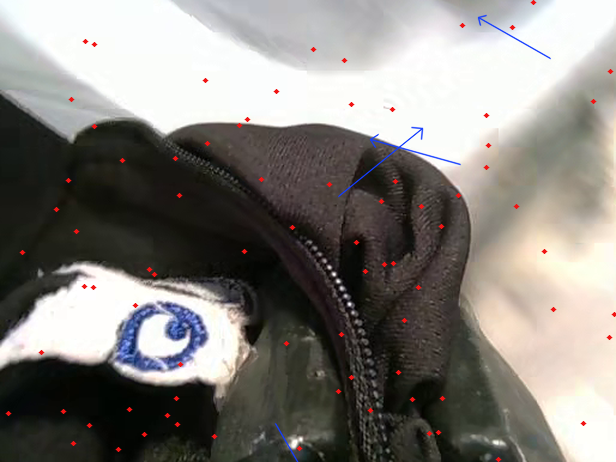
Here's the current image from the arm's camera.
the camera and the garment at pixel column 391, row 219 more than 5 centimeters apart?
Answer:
yes
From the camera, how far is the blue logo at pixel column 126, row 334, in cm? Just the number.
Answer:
8
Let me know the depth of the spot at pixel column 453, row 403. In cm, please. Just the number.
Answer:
6
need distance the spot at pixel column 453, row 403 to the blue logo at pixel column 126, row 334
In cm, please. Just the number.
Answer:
5
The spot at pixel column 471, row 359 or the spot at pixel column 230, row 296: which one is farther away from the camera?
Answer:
spot at pixel column 230, row 296
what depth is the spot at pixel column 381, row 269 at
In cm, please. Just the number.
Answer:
7
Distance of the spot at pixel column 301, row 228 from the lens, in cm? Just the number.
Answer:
7
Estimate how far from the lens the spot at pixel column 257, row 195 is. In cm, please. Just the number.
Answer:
7
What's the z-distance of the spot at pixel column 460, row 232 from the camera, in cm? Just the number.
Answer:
8
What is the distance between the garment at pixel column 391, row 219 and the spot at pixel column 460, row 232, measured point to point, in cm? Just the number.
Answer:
1
